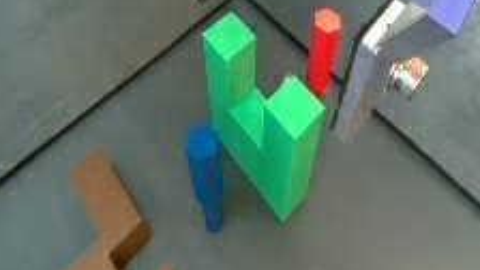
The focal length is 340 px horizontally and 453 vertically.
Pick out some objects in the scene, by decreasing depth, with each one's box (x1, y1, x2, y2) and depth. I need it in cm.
red hexagonal peg: [306, 9, 341, 99], 26.6 cm
green block: [204, 13, 324, 221], 24.1 cm
blue peg: [184, 122, 223, 234], 21.2 cm

